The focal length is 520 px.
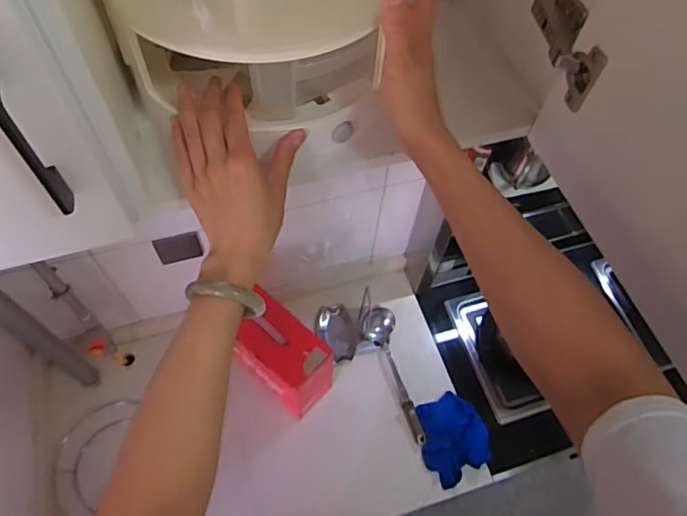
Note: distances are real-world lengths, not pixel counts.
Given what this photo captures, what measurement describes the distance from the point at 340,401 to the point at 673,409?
0.997 meters

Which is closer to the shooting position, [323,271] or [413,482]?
[413,482]

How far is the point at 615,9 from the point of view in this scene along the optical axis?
1.715 feet

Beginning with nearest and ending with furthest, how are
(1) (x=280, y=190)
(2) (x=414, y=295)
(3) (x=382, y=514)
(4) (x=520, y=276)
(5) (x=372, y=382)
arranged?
(4) (x=520, y=276)
(1) (x=280, y=190)
(3) (x=382, y=514)
(5) (x=372, y=382)
(2) (x=414, y=295)

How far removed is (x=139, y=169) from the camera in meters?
0.492

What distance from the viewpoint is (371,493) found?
1.194 m

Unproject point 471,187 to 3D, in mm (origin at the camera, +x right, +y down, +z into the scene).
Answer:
(105, -58, 428)

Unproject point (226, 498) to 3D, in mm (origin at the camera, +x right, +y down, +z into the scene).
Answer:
(-259, 533, 1156)

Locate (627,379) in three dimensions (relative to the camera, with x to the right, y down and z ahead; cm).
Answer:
(20.2, 8.6, 37.1)

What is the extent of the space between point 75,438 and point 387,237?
0.869 m

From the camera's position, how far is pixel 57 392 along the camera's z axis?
1225mm

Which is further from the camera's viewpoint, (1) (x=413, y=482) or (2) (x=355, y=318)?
(2) (x=355, y=318)

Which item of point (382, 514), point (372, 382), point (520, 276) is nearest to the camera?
point (520, 276)

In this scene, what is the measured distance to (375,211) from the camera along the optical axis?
1392mm

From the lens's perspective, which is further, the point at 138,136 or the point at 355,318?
the point at 355,318

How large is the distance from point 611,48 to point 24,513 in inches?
51.96

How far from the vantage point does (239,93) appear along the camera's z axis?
1.498 feet

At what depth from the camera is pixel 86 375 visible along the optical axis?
1.209 meters

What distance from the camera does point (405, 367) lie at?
1309 mm

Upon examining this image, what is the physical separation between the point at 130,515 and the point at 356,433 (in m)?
0.944

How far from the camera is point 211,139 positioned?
451 mm

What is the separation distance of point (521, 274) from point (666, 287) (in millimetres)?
143

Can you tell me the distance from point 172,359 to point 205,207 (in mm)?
133
